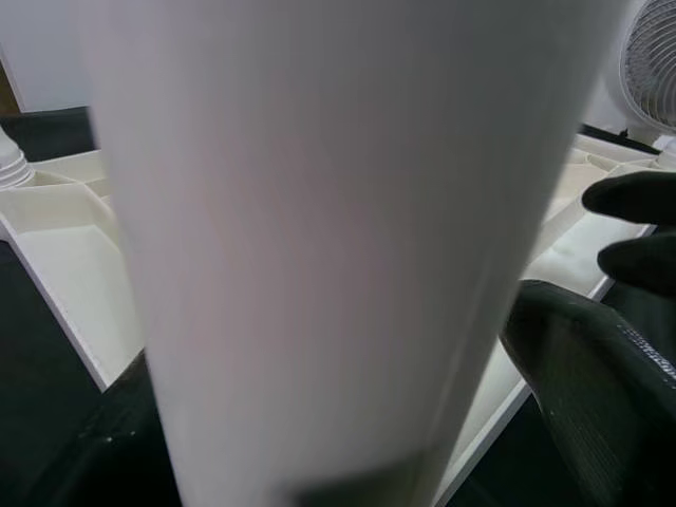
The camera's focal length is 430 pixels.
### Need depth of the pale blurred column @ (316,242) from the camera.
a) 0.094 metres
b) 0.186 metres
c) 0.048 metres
c

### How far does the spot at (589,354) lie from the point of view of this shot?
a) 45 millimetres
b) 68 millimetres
b

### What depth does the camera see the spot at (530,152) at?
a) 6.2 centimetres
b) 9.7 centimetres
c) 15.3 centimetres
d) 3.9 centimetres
a

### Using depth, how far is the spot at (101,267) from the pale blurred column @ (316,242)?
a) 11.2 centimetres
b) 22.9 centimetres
b

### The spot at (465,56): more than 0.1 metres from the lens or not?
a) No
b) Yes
a

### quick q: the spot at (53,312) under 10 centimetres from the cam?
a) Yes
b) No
b

